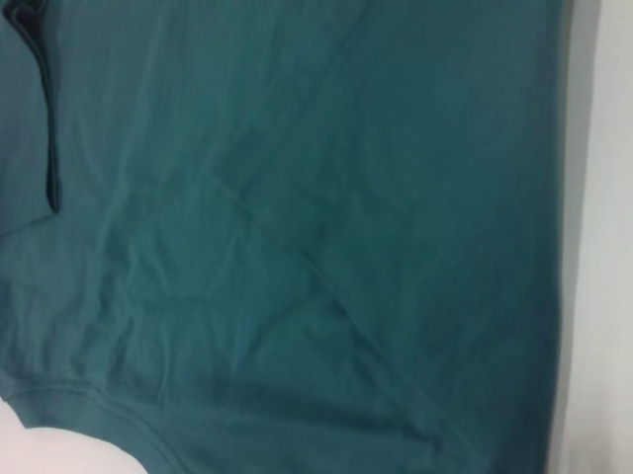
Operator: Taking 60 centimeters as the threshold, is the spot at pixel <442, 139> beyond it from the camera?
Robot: no
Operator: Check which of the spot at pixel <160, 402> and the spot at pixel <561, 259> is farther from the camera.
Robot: the spot at pixel <160, 402>
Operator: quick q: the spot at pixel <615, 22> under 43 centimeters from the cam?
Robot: yes
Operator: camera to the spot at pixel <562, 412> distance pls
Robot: 20.5 centimeters
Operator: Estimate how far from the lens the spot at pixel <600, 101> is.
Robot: 20.8 centimeters
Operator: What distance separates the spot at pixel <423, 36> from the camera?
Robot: 24.9 centimeters
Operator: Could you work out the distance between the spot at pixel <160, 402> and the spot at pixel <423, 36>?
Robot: 22.0 centimeters
